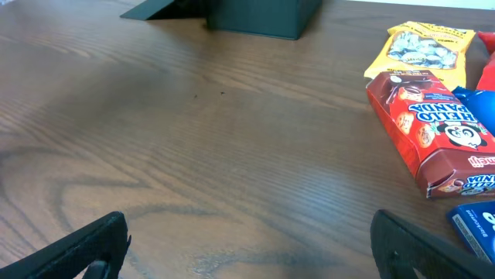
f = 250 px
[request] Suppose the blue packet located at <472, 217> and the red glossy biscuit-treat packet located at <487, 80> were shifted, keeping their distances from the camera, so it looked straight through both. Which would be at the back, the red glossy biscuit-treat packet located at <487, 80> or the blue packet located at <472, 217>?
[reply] the red glossy biscuit-treat packet
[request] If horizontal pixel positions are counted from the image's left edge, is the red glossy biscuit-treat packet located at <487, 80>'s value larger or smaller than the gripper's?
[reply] larger
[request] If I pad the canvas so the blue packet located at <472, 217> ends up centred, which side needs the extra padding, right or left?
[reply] right
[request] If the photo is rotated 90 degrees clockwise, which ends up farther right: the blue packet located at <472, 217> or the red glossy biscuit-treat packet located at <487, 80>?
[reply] the red glossy biscuit-treat packet
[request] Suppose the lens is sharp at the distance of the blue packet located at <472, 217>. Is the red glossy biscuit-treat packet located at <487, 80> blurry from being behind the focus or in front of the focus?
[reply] behind the focus
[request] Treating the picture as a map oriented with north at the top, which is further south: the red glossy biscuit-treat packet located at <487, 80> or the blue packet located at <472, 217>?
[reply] the blue packet
